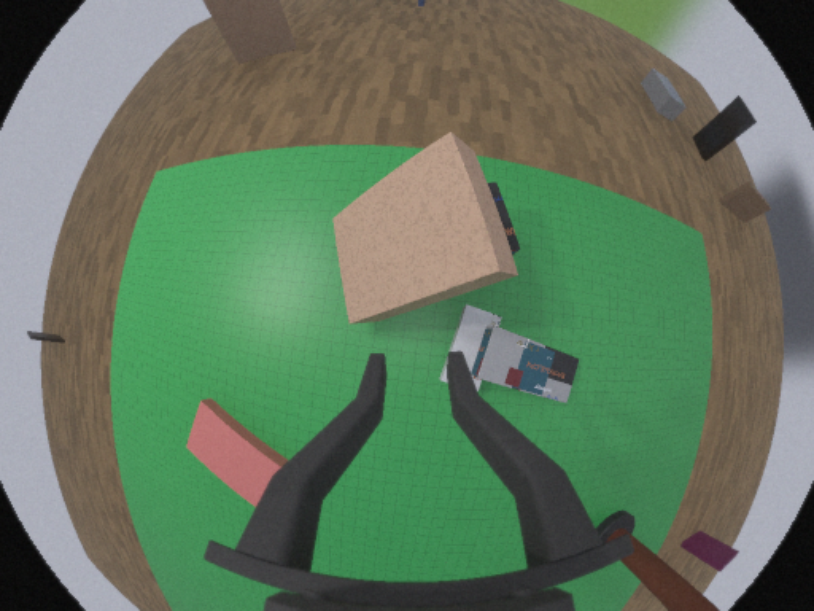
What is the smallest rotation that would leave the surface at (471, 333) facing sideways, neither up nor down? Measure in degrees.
90
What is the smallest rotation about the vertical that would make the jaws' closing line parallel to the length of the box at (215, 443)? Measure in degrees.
30
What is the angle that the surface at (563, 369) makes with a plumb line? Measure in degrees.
79
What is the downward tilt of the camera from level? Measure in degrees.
82
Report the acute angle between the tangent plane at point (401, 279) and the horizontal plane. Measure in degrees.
41
